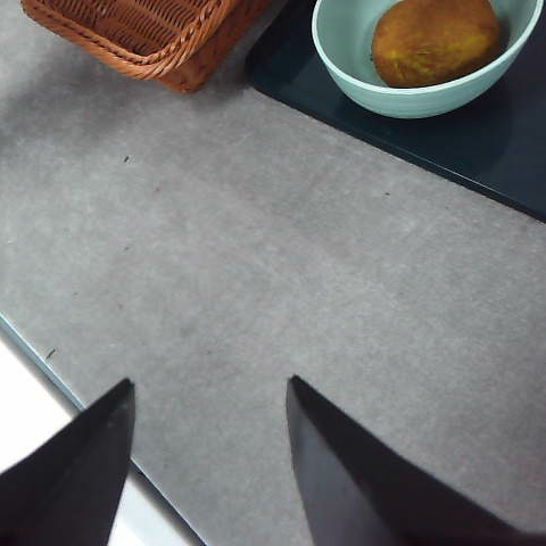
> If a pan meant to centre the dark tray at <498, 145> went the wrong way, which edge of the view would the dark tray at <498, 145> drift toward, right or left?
right
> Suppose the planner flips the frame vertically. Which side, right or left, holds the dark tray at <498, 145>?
right
